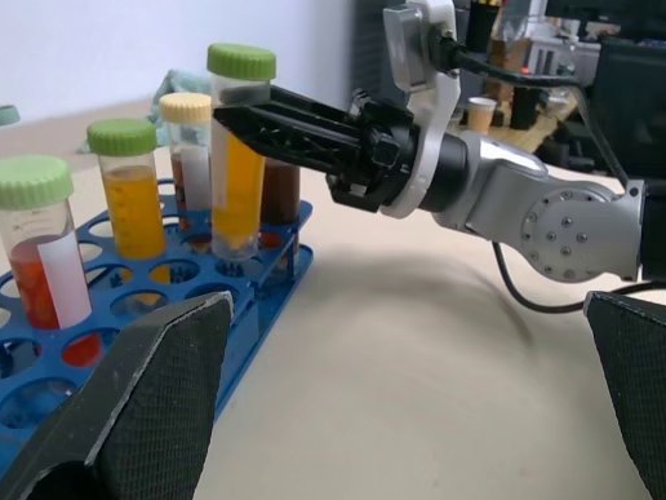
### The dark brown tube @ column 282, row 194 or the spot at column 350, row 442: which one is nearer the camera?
The spot at column 350, row 442.

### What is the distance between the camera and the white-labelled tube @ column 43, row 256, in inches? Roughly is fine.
Around 9 inches.

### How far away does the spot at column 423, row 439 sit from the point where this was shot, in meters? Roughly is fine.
Around 0.24 meters.

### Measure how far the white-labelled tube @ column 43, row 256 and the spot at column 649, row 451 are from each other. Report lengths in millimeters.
Around 235 millimeters.

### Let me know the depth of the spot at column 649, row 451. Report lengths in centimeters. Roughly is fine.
Around 8 centimeters.

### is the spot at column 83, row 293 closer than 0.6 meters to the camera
Yes.

